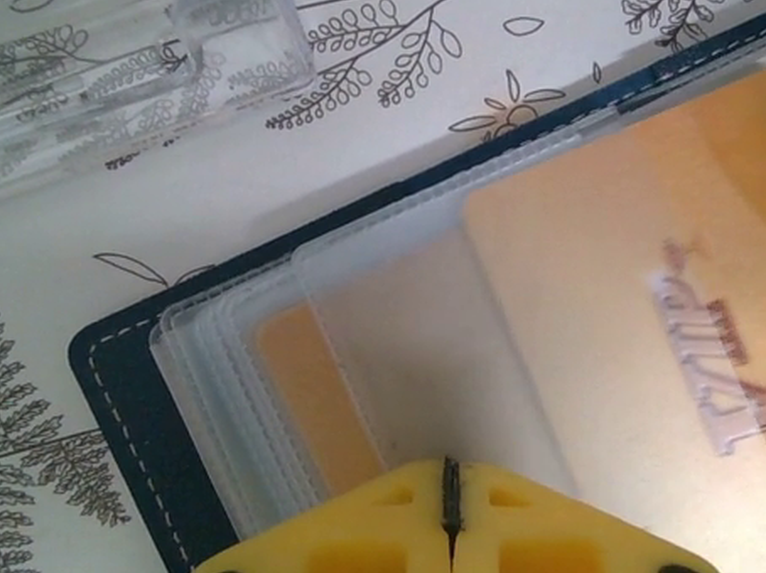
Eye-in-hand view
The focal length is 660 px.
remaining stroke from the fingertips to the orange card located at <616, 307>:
17 millimetres.
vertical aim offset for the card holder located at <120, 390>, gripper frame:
9 millimetres up.
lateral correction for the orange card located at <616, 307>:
Right.
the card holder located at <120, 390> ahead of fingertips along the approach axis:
13 millimetres.
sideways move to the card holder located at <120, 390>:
51 millimetres to the left.
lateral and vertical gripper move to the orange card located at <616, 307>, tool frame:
25 millimetres to the right, then 21 millimetres up.
